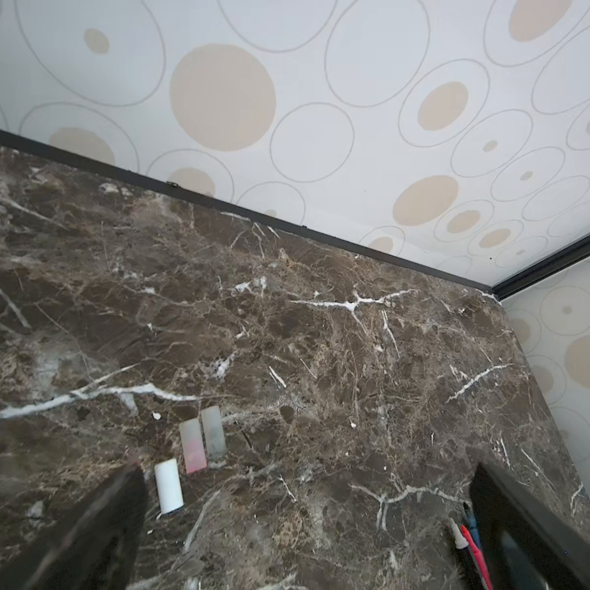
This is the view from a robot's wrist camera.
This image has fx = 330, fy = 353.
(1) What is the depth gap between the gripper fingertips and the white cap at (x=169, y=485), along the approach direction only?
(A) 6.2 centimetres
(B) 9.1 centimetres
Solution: (B) 9.1 centimetres
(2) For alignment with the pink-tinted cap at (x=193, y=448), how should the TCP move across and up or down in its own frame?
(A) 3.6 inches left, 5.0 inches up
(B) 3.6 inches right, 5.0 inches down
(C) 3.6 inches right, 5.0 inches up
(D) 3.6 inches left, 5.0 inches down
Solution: (D) 3.6 inches left, 5.0 inches down
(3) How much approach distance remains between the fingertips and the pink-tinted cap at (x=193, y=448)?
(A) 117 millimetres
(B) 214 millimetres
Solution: (A) 117 millimetres
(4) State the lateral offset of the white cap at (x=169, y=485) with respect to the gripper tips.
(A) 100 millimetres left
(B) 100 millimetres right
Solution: (A) 100 millimetres left
